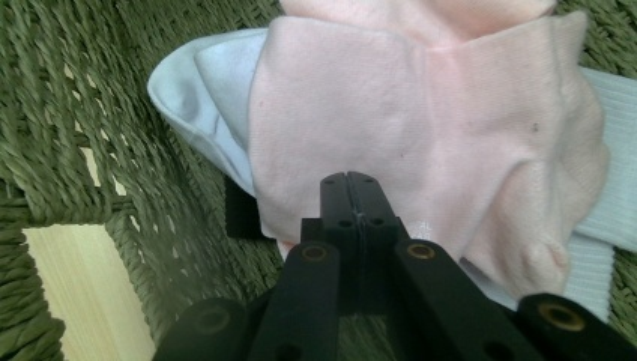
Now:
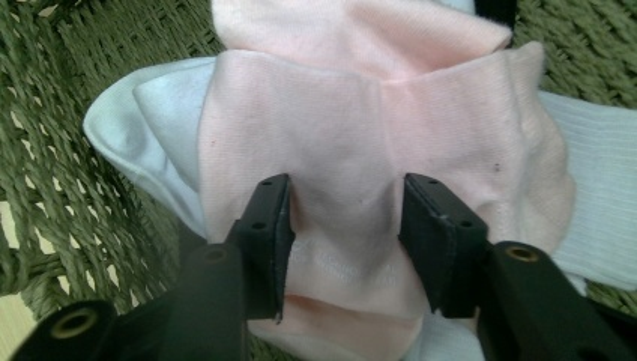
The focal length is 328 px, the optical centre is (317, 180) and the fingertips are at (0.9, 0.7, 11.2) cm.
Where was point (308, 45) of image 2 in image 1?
[363, 11]
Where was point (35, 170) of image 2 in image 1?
[108, 125]
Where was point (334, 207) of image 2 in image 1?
[376, 162]
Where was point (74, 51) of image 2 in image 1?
[130, 26]
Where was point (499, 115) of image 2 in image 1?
[541, 77]
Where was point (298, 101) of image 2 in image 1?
[349, 60]
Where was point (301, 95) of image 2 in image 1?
[353, 54]
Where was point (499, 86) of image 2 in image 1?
[543, 49]
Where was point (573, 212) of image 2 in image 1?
[605, 182]
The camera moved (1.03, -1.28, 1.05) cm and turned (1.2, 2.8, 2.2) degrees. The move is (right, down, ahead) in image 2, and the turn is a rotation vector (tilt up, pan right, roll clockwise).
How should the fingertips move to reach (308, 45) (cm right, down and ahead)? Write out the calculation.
In image 1: (363, 11)
Lens distortion: small
With the camera's turn undone = (363, 11) rotated by (-1.2, -2.8, -2.2) degrees = (340, 19)
Shift in x = 340 - 308 = 32 px
Pixels from centre = 340 - 317 = 23 px
Depth = (focal length × move right - pixels from centre × move ahead) / shift = (328 × 1.03 - 23 × 1.05) / 32 = (337.84 - 24.15) / 32 = 313.69 / 32 = 9.8 cm
Right of the camera = (x - centre x) × depth / focal length = (308 - 317) × 9.8 / 328 = -0.3 cm
Down from the camera = (y - centre y) × depth / focal length = (45 - 180) × 9.8 / 328 = -4.0 cm
Offset = (right, down, depth) - fingertips = (-0.3, -4.0, 9.8) - (0.9, 0.7, 11.2) = (-1.2, -4.7, -1.4) cm
Between the fingers? no
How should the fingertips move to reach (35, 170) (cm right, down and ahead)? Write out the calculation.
In image 1: (108, 125)
Lens distortion: small
With the camera's turn undone = (108, 125) rotated by (-1.2, -2.8, -2.2) degrees = (84, 139)
Shift in x = 84 - 35 = 49 px
Pixels from centre = 84 - 317 = -233 px
Depth = (focal length × move right - pixels from centre × move ahead) / shift = (328 × 1.03 - (-233) × 1.05) / 49 = (337.84 - (-244.65)) / 49 = 582.49 / 49 = 11.9 cm
Right of the camera ≈ -10.4 cm
Down from the camera ≈ -0.3 cm
Offset = (right, down, depth) - fingertips = (-10.4, -0.3, 11.9) - (0.9, 0.7, 11.2) = (-11.3, -1.0, 0.7) cm
Between the fingers? no
